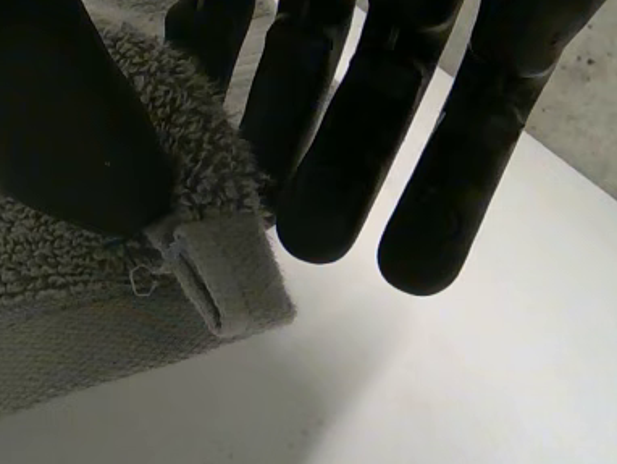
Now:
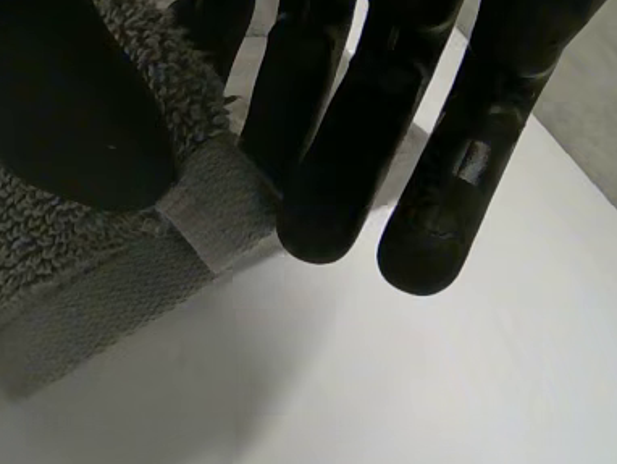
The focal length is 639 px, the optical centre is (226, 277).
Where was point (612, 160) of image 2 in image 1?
out of view
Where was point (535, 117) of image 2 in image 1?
[604, 192]
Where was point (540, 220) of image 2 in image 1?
out of view
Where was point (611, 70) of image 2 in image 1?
out of view
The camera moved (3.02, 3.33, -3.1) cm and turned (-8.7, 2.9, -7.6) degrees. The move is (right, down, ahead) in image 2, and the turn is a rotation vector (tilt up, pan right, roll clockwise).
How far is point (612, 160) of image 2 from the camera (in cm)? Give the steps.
Same point in image 1: out of view, so can't triangulate
Estimated depth ≈ 58.6 cm
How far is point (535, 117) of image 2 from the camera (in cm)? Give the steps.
Same point in image 1: (604, 192)
Lens distortion: small
With the camera's turn undone = (604, 192) rotated by (8.7, -2.9, 7.6) degrees = (585, 144)
Shift in x = 585 - 535 = 50 px
Pixels from centre = 585 - 226 = 359 px
Depth = (focal length × move right - pixels from centre × move ahead) / shift = (639 × 3.02 - 359 × (-3.1)) / 50 = (1929.78 - (-1112.9)) / 50 = 3042.68 / 50 = 60.9 cm
